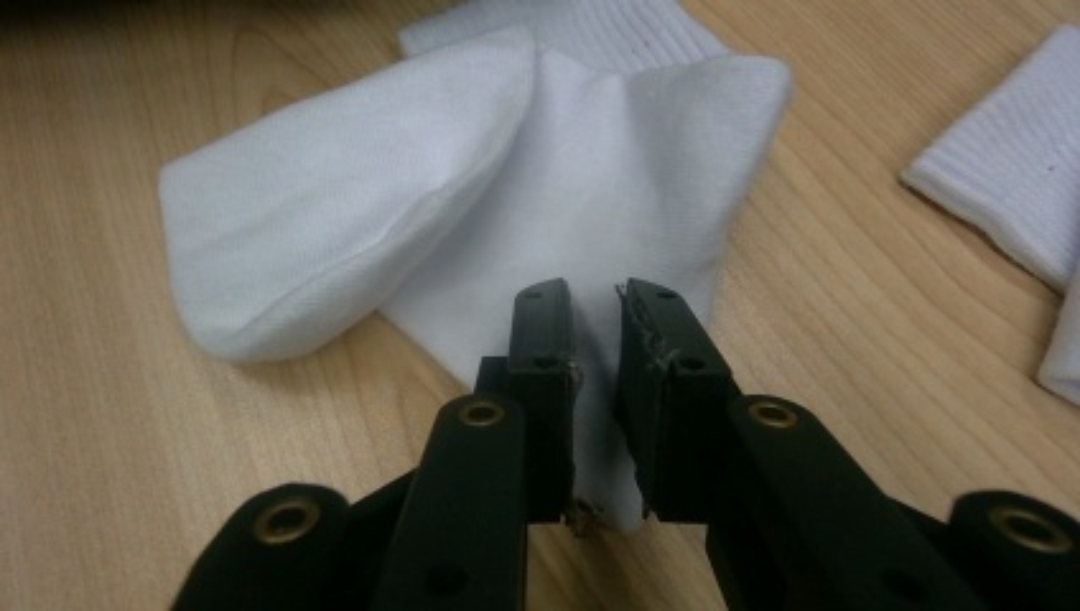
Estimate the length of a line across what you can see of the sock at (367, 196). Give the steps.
Real span ≈ 7.6 cm
Edges: (175, 287), (521, 124)
Apparent span = √((521 - 175)² + (287 - 124)²) = 382 px
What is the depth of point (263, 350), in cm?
10.5
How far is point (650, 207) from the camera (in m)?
0.10
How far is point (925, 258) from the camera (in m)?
0.13
